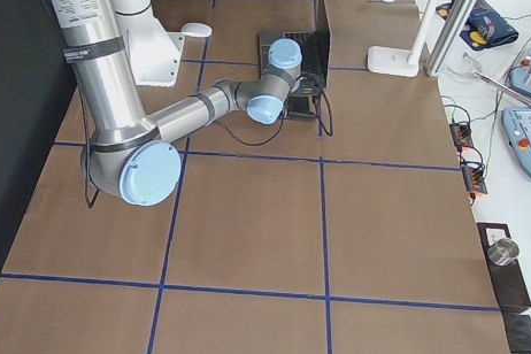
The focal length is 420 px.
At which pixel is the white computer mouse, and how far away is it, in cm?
(193, 29), 155.5 cm
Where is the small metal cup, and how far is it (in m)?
(503, 251), 1.086 m
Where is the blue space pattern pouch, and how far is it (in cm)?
(484, 28), 172.0 cm
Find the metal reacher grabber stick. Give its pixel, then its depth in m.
(469, 67), 1.622 m
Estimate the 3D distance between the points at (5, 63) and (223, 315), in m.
0.866
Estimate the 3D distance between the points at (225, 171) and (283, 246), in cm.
27.8
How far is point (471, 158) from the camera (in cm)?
136.8
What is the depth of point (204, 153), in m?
1.256
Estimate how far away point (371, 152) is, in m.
1.261
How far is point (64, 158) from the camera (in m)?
1.235
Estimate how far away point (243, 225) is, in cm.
111.9
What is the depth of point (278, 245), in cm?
108.6
